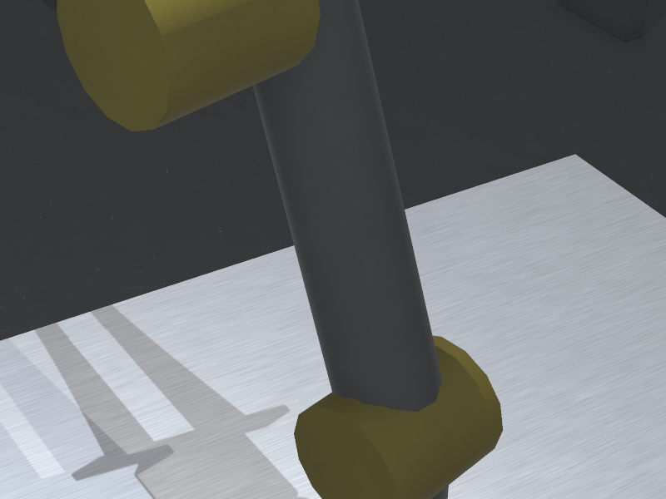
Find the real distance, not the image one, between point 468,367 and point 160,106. Straight line: 0.201 m.
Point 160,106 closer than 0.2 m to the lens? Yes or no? No.
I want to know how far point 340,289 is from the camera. About 0.500 m from the camera.
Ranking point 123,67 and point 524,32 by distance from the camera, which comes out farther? Point 524,32 sits farther back.
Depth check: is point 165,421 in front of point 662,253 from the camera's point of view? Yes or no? Yes.
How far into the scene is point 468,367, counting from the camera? Depth: 0.544 m.
